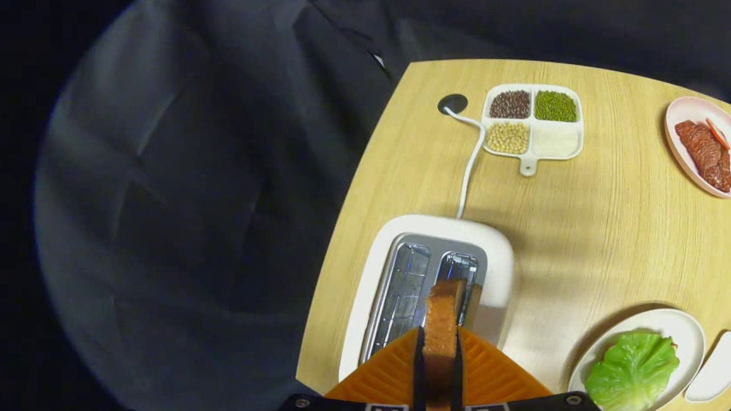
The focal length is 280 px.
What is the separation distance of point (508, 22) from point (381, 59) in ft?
1.374

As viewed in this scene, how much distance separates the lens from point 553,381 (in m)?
0.225

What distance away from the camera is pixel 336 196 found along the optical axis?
952mm

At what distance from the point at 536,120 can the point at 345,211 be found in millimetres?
373

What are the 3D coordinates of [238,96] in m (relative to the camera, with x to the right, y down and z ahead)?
(-0.362, -0.327, 0.651)

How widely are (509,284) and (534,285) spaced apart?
16.7 cm

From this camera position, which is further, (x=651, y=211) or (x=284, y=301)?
(x=284, y=301)

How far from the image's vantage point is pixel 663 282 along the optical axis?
18.6 centimetres

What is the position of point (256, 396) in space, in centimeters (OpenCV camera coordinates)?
(-49.0, 79.1, 76.3)

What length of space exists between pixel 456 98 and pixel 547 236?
1.110ft

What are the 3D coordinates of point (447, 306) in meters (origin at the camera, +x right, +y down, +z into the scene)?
(0.038, 0.057, 0.125)

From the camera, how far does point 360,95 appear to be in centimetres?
81.9

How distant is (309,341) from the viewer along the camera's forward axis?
456mm

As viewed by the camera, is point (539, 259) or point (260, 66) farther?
point (260, 66)

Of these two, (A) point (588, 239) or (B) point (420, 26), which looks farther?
(B) point (420, 26)

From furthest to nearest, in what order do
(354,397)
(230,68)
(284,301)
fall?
(284,301) > (230,68) > (354,397)

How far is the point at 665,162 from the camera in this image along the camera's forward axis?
0.225m

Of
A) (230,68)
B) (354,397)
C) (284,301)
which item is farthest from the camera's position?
(284,301)

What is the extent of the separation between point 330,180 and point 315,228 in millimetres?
185

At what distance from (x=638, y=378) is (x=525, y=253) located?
0.255m

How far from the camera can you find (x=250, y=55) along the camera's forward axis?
1.991 ft

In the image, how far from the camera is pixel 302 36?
2.060 ft

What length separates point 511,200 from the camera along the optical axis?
0.351 m
